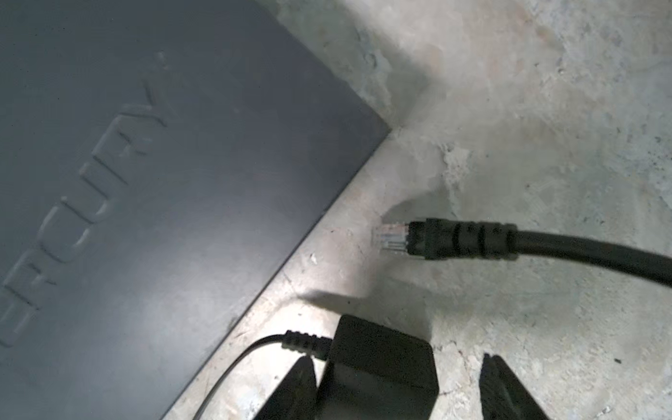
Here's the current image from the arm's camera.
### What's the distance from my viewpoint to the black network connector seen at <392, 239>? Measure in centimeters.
11.0 cm

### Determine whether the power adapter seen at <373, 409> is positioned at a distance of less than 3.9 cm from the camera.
Nope

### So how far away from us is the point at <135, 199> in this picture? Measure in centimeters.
9.8 cm

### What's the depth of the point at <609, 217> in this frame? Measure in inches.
3.9 in

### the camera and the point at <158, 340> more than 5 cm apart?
Yep

